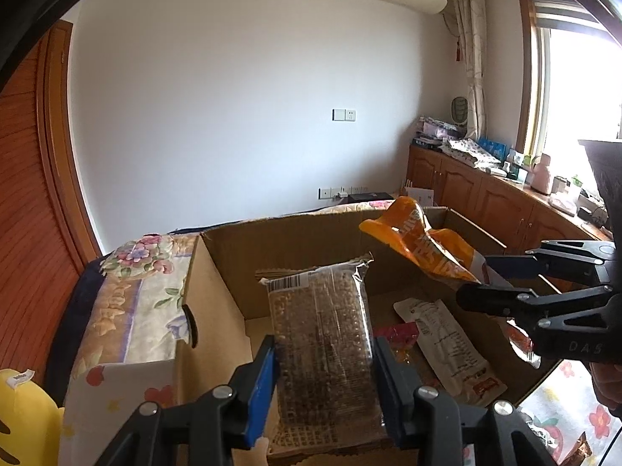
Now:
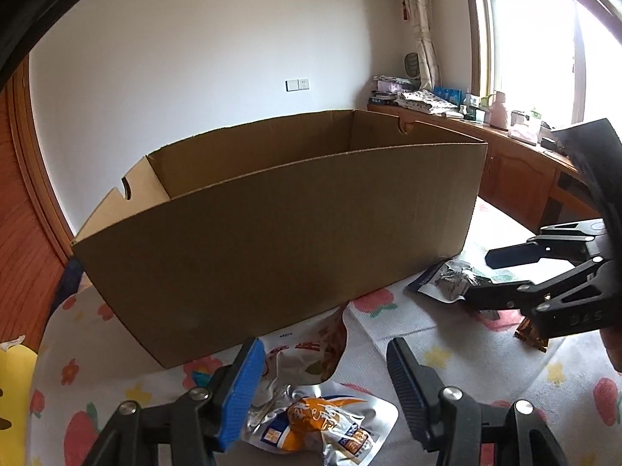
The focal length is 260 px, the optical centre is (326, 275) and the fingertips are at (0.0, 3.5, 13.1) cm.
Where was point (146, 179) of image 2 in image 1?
[204, 276]
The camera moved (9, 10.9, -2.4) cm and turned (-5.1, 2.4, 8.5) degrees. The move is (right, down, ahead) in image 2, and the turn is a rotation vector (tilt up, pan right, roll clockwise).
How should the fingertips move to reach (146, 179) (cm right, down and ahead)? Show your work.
Match in image 1: (204, 276)
Lens distortion: too large to triangulate
Estimated depth ≈ 22.5 cm
Right of the camera ≈ -20.2 cm
Down from the camera ≈ -10.8 cm
Offset = (right, down, depth) − fingertips = (-20.2, -10.8, 22.5) − (0.0, 3.5, 13.1) = (-20.2, -14.3, 9.4) cm
Is that point where the fingertips would close? no
